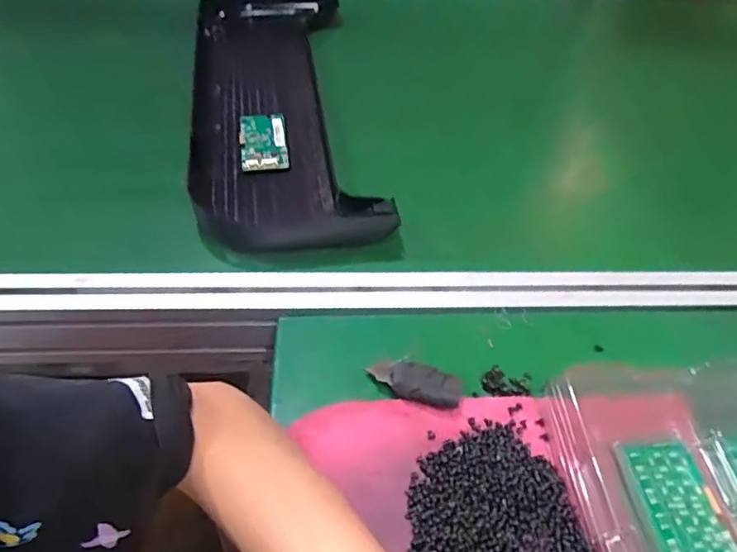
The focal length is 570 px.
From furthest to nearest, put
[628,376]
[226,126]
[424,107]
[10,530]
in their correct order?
[424,107] > [226,126] > [628,376] > [10,530]

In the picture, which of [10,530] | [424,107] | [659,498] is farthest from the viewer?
[424,107]

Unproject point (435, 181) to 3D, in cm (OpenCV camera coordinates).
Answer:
(14.0, -19.8, 119.3)

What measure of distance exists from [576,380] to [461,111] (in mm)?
804

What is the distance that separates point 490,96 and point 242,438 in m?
0.907

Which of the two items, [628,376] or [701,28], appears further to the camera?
[701,28]

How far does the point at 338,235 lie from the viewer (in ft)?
1.742

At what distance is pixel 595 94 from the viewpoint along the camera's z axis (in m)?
1.002

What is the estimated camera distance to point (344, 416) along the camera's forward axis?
411mm

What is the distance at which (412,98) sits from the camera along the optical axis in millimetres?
1100

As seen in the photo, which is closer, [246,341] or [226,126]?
[246,341]

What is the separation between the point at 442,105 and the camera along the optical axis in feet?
3.667

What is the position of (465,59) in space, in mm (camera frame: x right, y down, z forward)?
(172, -385, 1011)

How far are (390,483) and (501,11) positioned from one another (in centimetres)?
81.9

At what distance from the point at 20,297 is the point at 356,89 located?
718mm

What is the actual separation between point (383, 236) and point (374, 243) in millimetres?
11

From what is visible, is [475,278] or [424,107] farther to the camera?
[424,107]

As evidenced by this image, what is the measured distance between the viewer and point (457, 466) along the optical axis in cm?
38.2

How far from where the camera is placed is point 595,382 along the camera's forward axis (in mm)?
403

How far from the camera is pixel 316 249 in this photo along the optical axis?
53.1 centimetres

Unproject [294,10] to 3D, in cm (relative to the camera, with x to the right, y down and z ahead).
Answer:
(-10.7, -38.7, 83.0)

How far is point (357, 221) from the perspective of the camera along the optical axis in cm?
52.0

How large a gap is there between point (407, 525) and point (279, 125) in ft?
1.449
